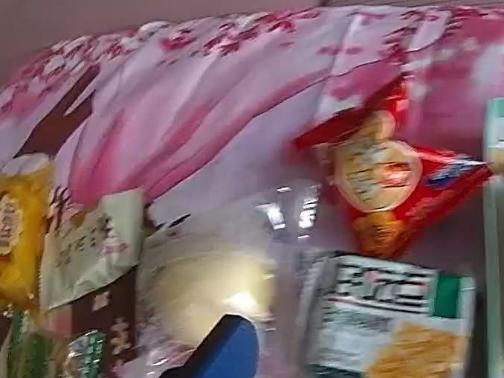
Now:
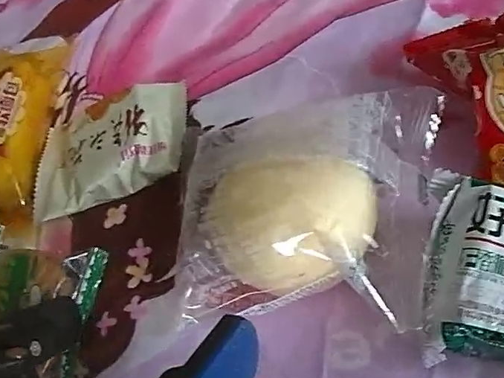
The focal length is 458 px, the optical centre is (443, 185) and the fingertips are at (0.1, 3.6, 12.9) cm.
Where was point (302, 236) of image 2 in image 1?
[208, 310]
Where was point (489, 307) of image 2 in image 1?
[342, 352]
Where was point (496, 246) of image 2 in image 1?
[347, 304]
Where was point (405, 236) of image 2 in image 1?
[285, 302]
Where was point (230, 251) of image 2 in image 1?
[166, 323]
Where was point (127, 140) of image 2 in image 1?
[100, 242]
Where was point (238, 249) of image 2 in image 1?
[170, 321]
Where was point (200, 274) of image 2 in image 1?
[154, 340]
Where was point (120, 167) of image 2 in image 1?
[98, 263]
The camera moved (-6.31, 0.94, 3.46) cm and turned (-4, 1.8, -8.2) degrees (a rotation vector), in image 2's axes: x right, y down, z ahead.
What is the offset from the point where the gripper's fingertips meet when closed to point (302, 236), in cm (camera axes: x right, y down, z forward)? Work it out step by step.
Same point in image 1: (208, 310)
Lens distortion: too large to triangulate
Estimated depth ≈ 12.6 cm
Right of the camera ≈ -4.0 cm
Down from the camera ≈ 1.5 cm
From the fingertips = (right, down, depth) - fingertips = (-4.0, 1.5, 12.6) - (0.1, 3.6, 12.9) = (-4.1, -2.1, -0.3) cm
If I closed now, would that point be between the fingertips? no
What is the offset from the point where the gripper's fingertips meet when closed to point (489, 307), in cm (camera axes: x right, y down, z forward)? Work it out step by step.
Same point in image 1: (342, 352)
Lens distortion: significant, but it mostly cancels in the depth
Corrected for the turn = (342, 352) rotated by (4, -1.8, 8.2) degrees = (309, 301)
Shift in x = 309 - 489 = -180 px
Pixels from centre = 309 - 443 = -134 px
Depth = (focal length × move right - pixels from centre × move ahead) / shift = (458 × (-6.31) - (-134) × 3.46) / (-180) = (-2889.98 - (-463.64)) / (-180) = -2426.34 / (-180) = 13.5 cm
Right of the camera = (x - centre x) × depth / focal length = (489 - 443) × 13.5 / 458 = 1.4 cm
Down from the camera = (y - centre y) × depth / focal length = (307 - 185) × 13.5 / 458 = 3.6 cm
From the fingertips = (right, down, depth) - fingertips = (1.4, 3.6, 13.5) - (0.1, 3.6, 12.9) = (1.3, 0.0, 0.6) cm
If I closed now, would that point be between the fingertips? maybe
